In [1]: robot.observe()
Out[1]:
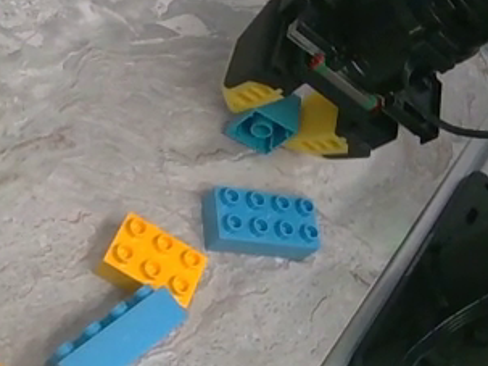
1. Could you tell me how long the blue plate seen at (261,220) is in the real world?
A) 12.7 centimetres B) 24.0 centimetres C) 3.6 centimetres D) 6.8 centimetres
D
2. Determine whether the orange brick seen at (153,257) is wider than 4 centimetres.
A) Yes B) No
B
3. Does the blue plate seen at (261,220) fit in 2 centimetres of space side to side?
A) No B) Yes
A
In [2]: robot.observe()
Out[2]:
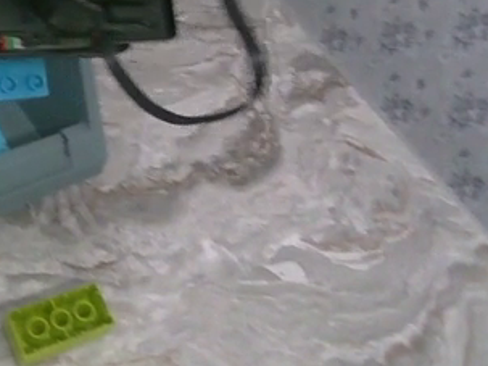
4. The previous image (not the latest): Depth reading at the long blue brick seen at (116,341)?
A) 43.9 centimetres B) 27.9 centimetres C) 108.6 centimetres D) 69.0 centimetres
B
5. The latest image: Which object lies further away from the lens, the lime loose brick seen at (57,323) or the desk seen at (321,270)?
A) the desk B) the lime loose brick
A
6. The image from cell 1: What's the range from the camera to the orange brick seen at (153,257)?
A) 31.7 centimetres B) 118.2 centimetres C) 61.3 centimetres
A
